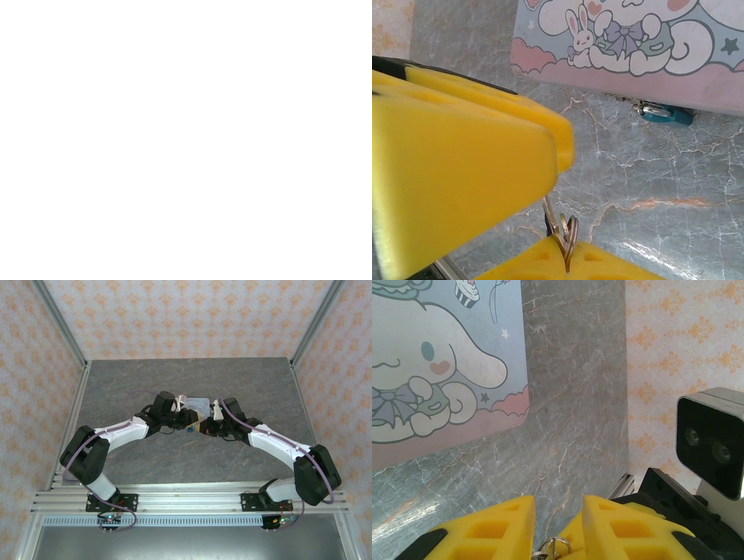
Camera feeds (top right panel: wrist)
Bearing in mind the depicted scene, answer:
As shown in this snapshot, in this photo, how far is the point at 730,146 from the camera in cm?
16.6

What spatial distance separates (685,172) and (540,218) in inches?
5.86

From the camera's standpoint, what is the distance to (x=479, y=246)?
0.362 meters

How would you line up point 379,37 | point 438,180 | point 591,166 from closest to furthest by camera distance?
point 438,180 < point 591,166 < point 379,37

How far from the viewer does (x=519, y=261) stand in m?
0.077

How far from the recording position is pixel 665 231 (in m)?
0.193

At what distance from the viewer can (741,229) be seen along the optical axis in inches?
6.32

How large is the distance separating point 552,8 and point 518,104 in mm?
100

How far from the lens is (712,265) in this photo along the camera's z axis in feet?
0.560

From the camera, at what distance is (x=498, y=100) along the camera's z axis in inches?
3.58

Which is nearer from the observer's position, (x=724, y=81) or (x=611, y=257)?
(x=611, y=257)

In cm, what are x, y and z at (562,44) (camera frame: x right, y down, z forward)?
(0.3, -5.2, 16.3)

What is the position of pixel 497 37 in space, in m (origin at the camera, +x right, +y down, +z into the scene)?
(-0.070, -0.119, 0.350)

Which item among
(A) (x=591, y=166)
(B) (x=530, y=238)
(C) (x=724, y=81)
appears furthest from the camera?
(B) (x=530, y=238)

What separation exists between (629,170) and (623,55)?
0.104 meters

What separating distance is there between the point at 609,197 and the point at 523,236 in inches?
4.62

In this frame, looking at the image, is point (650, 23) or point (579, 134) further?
point (579, 134)

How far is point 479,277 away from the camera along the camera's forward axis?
70 millimetres

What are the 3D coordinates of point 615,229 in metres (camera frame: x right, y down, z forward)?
(0.044, 0.068, 0.222)

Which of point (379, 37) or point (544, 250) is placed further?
point (379, 37)

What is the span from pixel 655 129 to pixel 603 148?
46 mm

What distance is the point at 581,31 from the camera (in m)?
0.153

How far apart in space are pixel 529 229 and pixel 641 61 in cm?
21.8
